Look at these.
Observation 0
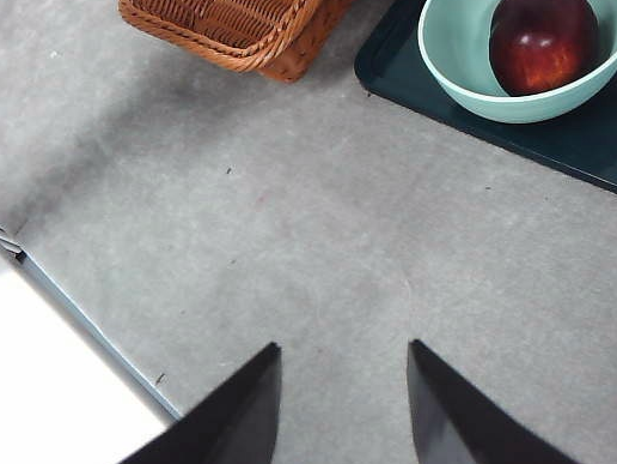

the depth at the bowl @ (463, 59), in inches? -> 13 inches
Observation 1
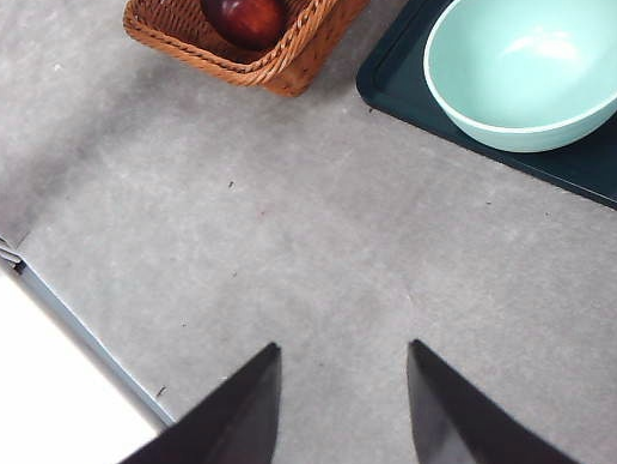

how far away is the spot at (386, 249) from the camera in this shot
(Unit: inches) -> 14 inches
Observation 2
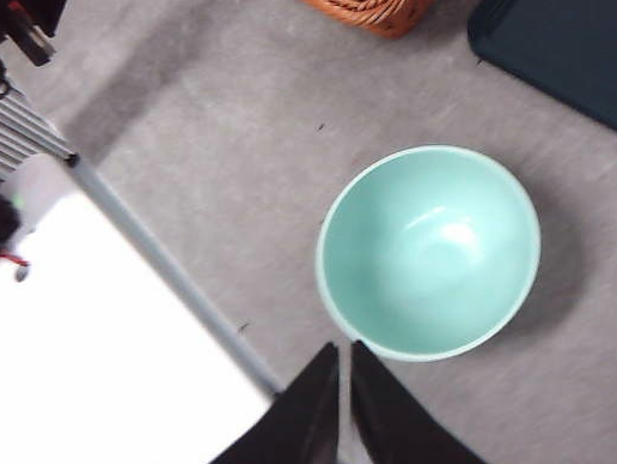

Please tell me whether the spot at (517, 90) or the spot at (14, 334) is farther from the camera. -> The spot at (14, 334)
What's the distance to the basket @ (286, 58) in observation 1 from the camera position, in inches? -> 14 inches
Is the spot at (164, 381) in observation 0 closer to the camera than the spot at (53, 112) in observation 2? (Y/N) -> Y
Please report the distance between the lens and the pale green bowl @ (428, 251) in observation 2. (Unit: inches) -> 13 inches
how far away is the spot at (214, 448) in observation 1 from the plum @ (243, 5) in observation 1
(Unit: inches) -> 16 inches
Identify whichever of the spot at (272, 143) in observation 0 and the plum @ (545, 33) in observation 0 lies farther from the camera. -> The spot at (272, 143) in observation 0
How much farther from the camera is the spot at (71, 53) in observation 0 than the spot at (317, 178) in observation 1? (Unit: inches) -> 7 inches
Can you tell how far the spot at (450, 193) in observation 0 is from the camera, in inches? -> 13 inches
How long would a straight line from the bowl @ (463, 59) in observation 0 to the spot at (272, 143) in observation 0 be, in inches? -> 6 inches
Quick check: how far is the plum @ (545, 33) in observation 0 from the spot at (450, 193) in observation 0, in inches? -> 4 inches
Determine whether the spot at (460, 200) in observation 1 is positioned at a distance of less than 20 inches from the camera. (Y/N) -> Y
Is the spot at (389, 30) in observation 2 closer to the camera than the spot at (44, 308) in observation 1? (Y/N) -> Y
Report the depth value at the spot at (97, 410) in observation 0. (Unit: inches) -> 15 inches
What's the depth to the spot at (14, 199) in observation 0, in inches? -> 20 inches
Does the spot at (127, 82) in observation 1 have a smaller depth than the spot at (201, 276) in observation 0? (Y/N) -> N
